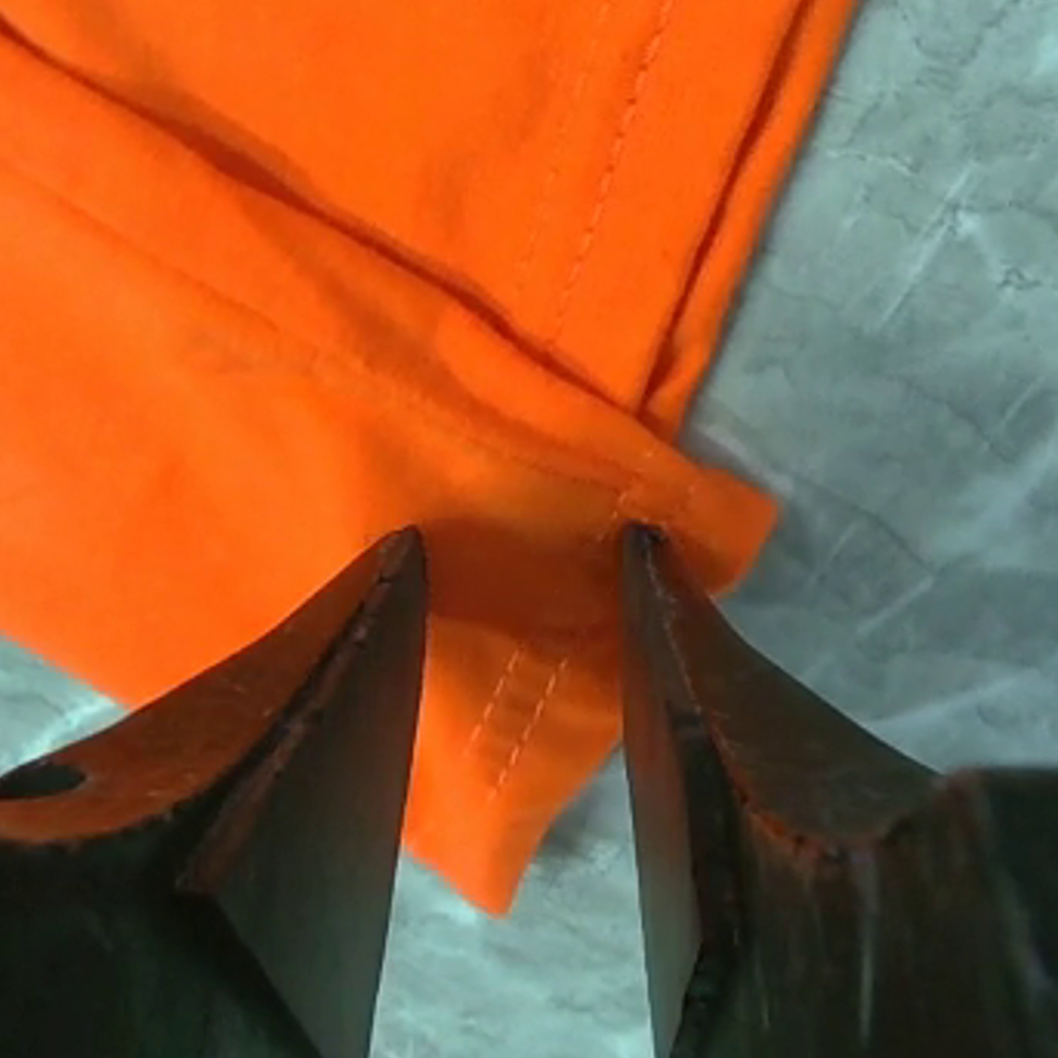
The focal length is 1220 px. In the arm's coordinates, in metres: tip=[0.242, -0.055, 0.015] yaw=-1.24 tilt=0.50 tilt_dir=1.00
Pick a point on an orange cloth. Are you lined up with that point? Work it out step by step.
Orange cloth: pixel (161, 140)
Spot straight below the gripper: (523, 554)
Offset right in the picture ≈ -0.046 m
Offset up in the picture ≈ 0.048 m
Picture right, in the arm's axes = (cos(yaw), sin(yaw)) = (cos(-1.24), sin(-1.24)) = (0.325, -0.946)
Picture up, in the arm's axes = (-sin(yaw), cos(yaw)) = (0.946, 0.325)
Move = offset right * picture right + offset up * picture up = -0.046 * (0.325, -0.946) + 0.048 * (0.946, 0.325) = (0.030, 0.059) m
New position = tip + move = (0.242, -0.055) + (0.030, 0.059) = (0.272, 0.004) m
Length of the move = sqrt(0.030^2 + 0.059^2) = 0.066 m
Lined up (within 0.02 m)? 0.066 >= 0.02, so no
